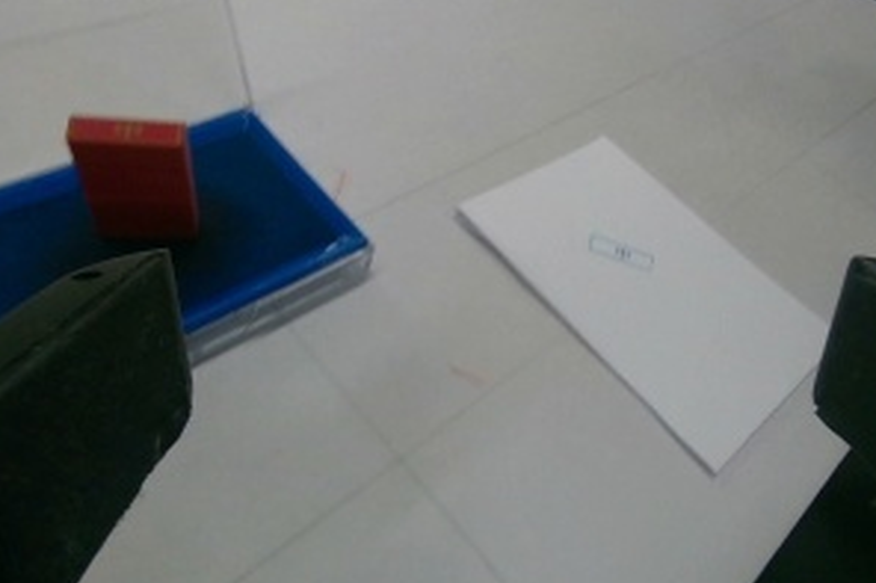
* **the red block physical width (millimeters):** 33
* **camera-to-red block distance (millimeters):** 198
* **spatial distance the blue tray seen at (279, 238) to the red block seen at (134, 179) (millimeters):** 52
